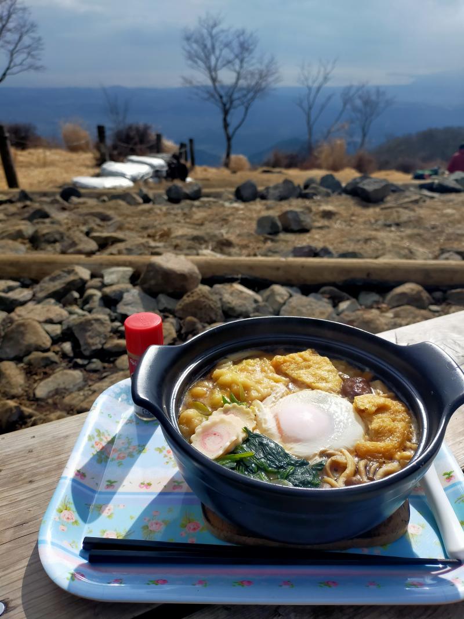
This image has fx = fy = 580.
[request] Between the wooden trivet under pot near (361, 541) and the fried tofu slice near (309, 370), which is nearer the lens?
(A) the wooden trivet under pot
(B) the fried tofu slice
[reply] (A)
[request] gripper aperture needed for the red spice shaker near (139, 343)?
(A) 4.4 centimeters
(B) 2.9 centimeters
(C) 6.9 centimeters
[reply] (B)
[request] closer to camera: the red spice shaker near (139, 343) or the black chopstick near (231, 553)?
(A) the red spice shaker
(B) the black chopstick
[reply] (B)
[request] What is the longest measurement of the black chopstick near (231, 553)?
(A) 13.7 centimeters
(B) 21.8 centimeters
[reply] (B)
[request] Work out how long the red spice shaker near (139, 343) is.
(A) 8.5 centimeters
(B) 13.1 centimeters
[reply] (A)
